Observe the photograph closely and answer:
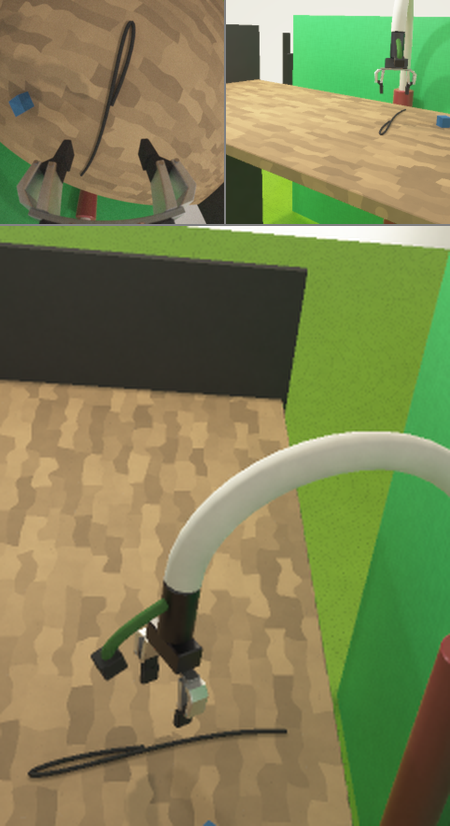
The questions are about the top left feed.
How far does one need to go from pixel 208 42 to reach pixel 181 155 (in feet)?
0.898

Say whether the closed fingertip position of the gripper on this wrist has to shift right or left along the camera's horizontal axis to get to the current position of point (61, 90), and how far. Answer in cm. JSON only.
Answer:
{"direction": "left", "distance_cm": 7.9}

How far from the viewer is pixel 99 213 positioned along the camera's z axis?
445 mm

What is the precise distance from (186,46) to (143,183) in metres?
0.340

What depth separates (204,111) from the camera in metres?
0.206

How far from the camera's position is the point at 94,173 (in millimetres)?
246

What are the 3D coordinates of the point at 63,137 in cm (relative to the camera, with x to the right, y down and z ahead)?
(-9.4, 5.0, 20.7)

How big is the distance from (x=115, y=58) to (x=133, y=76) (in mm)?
40

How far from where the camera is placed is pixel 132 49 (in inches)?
6.12

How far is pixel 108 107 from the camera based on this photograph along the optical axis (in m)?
0.185

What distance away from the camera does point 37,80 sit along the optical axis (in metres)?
0.167

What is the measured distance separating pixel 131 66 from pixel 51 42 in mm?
138

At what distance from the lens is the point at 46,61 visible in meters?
0.158

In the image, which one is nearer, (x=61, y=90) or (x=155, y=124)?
(x=61, y=90)

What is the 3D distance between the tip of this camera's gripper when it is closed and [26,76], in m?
0.186

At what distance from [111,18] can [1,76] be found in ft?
0.800

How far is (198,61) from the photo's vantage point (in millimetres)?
168

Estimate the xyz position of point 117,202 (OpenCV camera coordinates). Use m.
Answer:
(0.040, 0.564, 0.563)

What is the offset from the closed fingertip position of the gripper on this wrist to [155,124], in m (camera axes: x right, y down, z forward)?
(0.088, -0.015, 0.093)

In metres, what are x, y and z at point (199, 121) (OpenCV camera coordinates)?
(0.205, 0.022, 0.214)

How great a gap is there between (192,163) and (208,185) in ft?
1.208

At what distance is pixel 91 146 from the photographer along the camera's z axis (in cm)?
21.7
